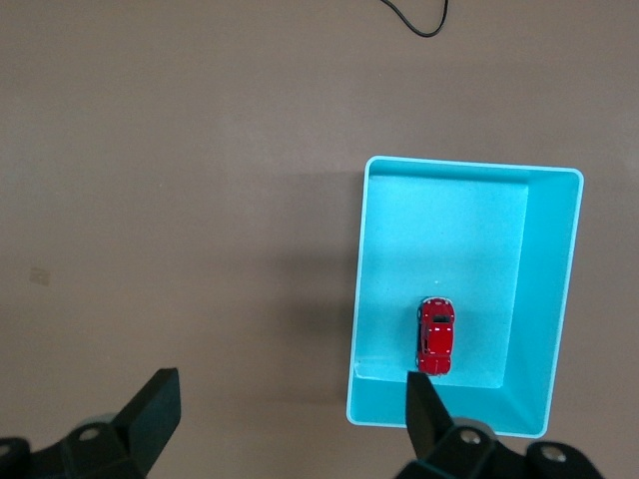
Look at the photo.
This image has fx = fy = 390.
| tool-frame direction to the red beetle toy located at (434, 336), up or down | down |
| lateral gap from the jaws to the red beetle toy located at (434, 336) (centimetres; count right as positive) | +15.7 |
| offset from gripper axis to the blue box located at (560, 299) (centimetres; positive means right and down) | (+28.5, +3.9) |
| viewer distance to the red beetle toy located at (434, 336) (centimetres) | 49.0 |
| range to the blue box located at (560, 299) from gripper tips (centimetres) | 39.2 |
